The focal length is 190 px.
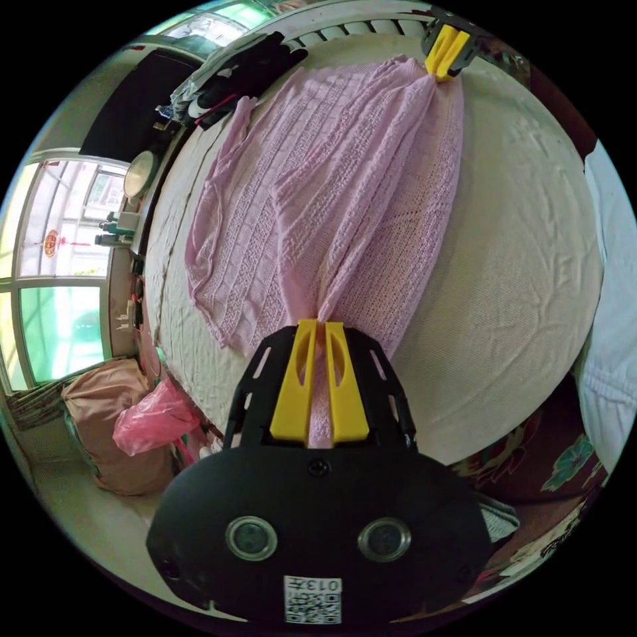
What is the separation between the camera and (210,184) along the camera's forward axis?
0.246 m

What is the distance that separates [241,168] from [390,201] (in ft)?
0.893

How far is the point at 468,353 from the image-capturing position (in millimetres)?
127

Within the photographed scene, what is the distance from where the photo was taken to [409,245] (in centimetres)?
13.7

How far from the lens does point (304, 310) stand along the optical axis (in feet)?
0.574

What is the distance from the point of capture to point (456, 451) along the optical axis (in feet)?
0.423

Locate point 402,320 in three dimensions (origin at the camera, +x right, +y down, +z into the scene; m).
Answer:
(0.064, -0.002, 0.143)

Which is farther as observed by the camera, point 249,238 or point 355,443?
point 249,238

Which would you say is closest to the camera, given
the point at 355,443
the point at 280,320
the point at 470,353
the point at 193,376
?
the point at 355,443

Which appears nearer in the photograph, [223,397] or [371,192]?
[371,192]

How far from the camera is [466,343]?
127 millimetres

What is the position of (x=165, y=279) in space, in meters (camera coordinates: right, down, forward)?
(-0.437, -0.119, 0.403)

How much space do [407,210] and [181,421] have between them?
0.824m

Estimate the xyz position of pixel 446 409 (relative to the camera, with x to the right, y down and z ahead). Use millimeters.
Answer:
(113, 79, 136)

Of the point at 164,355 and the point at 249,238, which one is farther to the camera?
the point at 164,355

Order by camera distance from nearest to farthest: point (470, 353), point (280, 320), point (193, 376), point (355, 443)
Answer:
point (355, 443) → point (470, 353) → point (280, 320) → point (193, 376)

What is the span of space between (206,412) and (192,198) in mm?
506

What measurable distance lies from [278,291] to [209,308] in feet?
0.480

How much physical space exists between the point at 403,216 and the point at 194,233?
34.2 cm

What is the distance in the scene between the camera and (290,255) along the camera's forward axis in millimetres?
168

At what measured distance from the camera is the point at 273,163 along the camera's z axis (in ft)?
0.682

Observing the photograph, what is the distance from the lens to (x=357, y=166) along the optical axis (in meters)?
0.141

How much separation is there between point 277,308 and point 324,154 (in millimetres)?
184
